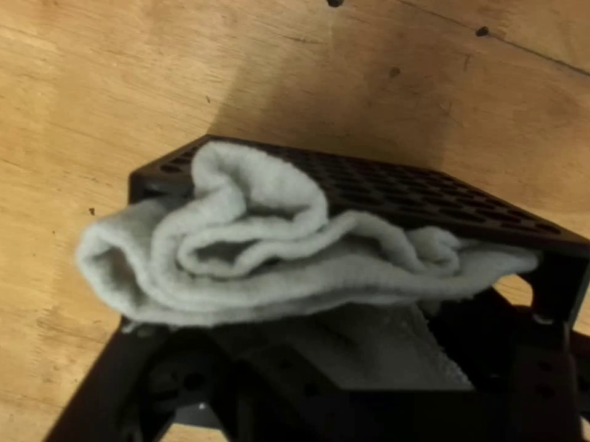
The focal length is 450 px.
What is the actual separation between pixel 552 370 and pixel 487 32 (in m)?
0.198

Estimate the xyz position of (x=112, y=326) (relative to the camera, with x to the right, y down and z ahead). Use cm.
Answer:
(-11.7, 6.8, 28.2)

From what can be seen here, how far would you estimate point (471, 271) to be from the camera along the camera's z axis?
0.124 meters

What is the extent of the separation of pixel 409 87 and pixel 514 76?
0.055 meters

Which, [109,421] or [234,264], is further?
[234,264]

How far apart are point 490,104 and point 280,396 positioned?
0.219 meters

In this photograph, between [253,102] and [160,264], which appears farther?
[253,102]

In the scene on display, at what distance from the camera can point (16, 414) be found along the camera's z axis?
299mm

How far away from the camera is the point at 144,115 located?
246mm

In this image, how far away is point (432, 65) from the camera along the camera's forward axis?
0.798 ft

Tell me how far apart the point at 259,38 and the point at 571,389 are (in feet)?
0.682

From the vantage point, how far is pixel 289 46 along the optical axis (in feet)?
0.782

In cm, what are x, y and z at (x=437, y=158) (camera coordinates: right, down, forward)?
(7.9, -3.5, 25.7)

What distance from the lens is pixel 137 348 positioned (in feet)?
0.338

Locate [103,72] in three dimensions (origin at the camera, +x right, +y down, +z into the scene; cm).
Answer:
(-10.4, -8.1, 23.9)

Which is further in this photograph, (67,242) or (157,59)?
(67,242)

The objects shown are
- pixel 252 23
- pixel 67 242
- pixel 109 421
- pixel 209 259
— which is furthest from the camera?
pixel 67 242

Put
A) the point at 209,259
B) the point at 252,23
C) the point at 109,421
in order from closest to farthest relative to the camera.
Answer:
the point at 109,421
the point at 209,259
the point at 252,23

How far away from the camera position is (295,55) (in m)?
0.240

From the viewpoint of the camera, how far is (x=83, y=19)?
0.232 meters

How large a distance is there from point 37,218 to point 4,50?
9.5 cm

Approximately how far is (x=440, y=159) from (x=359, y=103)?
0.183ft

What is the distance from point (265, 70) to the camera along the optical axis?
0.241m
